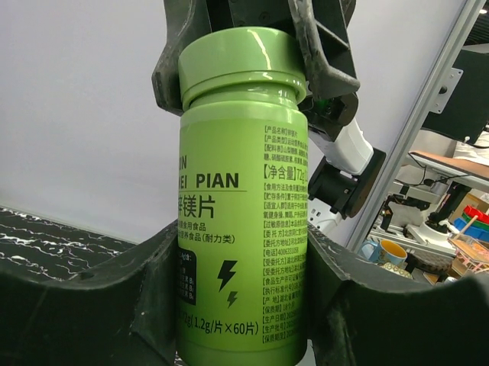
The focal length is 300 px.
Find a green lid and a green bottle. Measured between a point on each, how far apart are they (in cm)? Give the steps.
Green lid: at (231, 56), depth: about 10.1 cm
Green bottle: at (243, 162), depth: about 9.6 cm
Gap in the image plane: about 3.7 cm
Depth gap = 10.1 - 9.6 = 0.5 cm
Total distance = sqrt(gap in the image plane^2 + depth gap^2) = sqrt(3.7^2 + 0.5^2) = 3.7 cm
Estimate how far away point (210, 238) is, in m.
0.095
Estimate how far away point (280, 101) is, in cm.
10.5
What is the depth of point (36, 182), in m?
0.814
